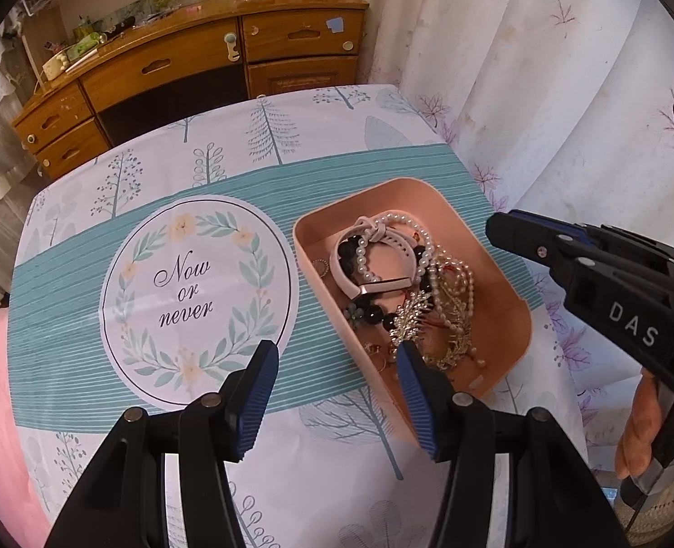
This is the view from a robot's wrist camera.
Of the wooden desk at [187, 58] and the gold leaf brooch at [409, 321], the one with the larger depth is the wooden desk.
Of pixel [272, 336] and pixel [401, 229], the lower depth value goes to pixel [272, 336].
Between pixel [474, 150] and pixel [300, 484], the one lying at greater depth is pixel [474, 150].
